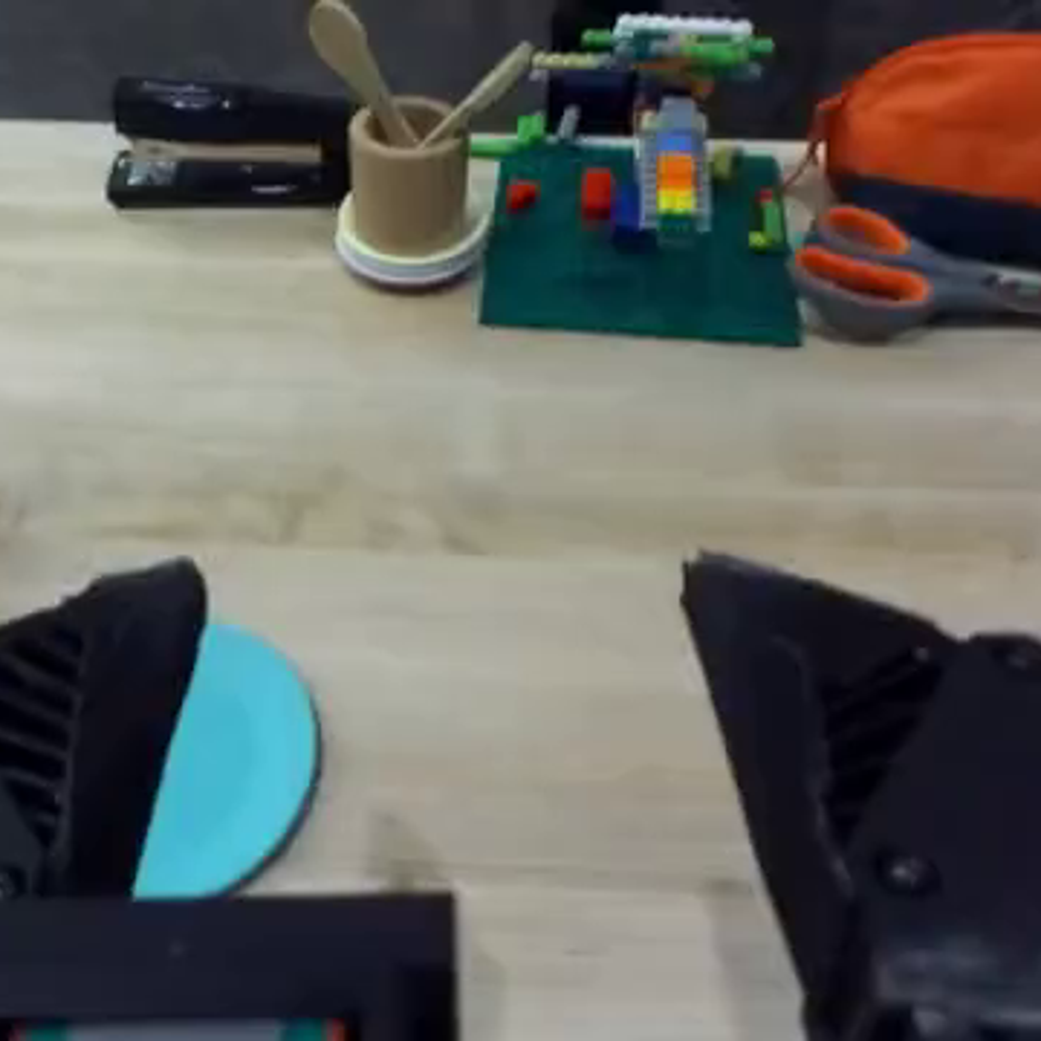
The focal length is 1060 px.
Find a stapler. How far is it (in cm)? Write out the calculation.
Position in the image: (235, 146)
Edge pixels: (231, 85), (231, 206)
Apparent size = 206 − 85 = 121 px
Real size ≈ 6.3 cm
Distance = focal length × real size ÷ apparent size = 1060 × 6.3 ÷ 121 = 55.2 cm
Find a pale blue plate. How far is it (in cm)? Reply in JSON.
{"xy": [241, 750], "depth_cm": 38.5}
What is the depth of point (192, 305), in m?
0.542
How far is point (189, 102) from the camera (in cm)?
55.7
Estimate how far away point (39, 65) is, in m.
1.854
